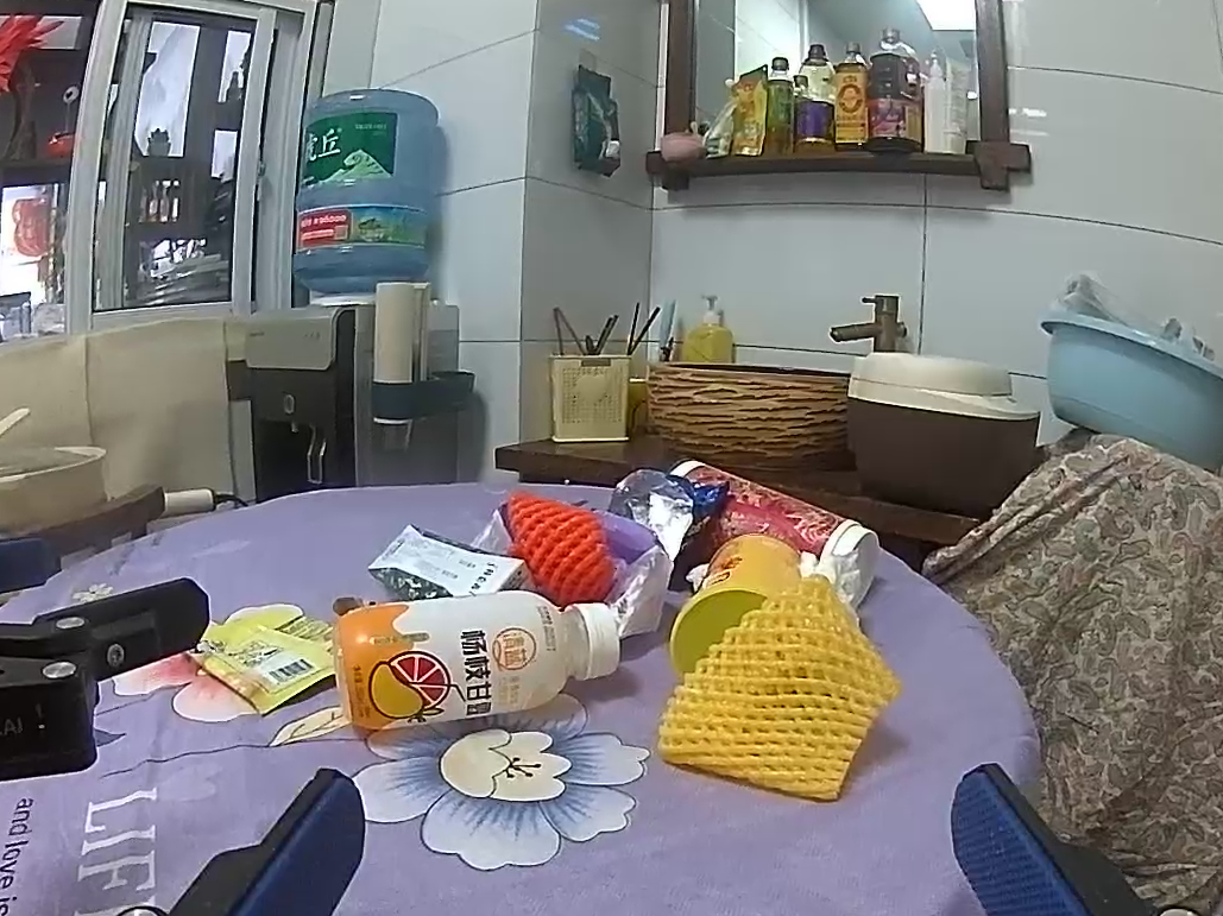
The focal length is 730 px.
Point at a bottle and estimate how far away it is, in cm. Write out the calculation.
Pixel: (453, 657)
Edges: (471, 596), (484, 717)
Span in the image = sqrt((484 - 471)^2 + (717 - 596)^2) = 122 px
True span ≈ 5.8 cm
Distance = focal length * true span / span in the image = 730 * 5.8 / 122 = 34.7 cm
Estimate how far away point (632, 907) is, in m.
0.24
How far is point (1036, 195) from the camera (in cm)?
104.5
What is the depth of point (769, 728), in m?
0.32
